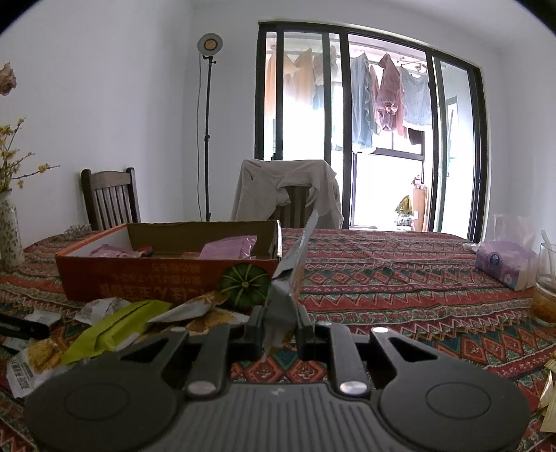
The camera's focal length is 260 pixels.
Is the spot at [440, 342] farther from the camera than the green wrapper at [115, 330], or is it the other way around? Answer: The spot at [440, 342]
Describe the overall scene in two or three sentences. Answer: A table covered with a dark red patterned cloth holds a large open box and a pile of packets, with a black gripper in the foreground. Behind the table are chairs, one draped with a pale cloth, and a tall stand against a white wall. Large dark-framed glass doors at the back show laundry hanging in a bright space beyond.
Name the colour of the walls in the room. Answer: White
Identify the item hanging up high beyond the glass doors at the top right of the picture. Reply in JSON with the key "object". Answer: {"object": "laundry"}
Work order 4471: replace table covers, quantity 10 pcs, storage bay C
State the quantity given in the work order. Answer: 10 pcs
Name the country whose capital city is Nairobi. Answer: Kenya
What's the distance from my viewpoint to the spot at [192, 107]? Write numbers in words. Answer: One hundred seventy-six centimetres
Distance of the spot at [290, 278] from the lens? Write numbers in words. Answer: Twelve centimetres
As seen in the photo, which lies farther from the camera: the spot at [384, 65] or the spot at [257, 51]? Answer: The spot at [384, 65]
